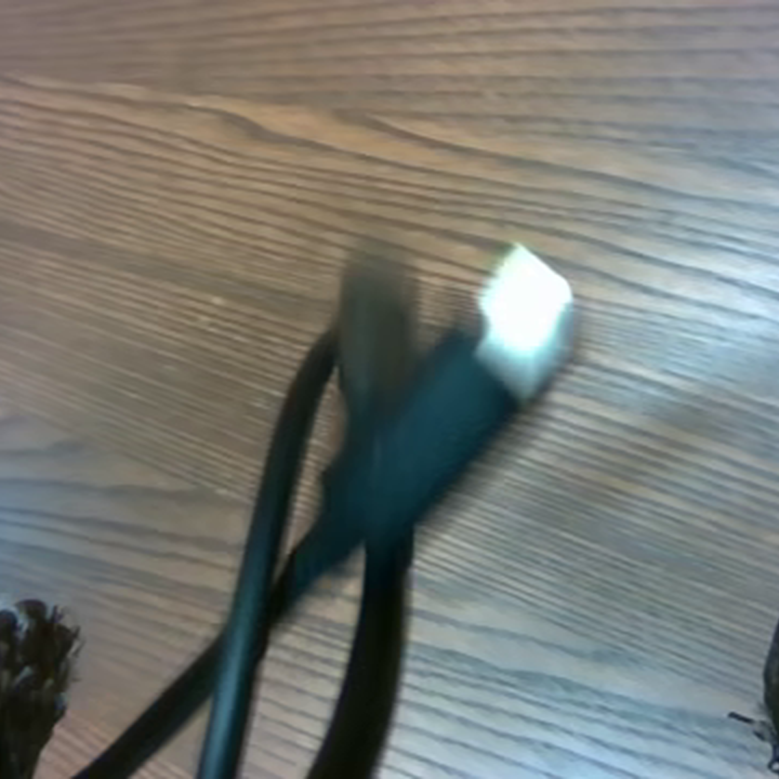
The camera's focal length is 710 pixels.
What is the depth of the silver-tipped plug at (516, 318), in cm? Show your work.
Actual size ≈ 3.8 cm
Edges: (482, 293), (566, 356)
Apparent size = √((566 − 482)² + (356 − 293)²) = 105 px
Depth = focal length × actual size ÷ apparent size = 710 × 3.8 ÷ 105 = 25.7 cm
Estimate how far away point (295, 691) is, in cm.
28.0
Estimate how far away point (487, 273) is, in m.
0.25
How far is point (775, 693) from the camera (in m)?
0.09
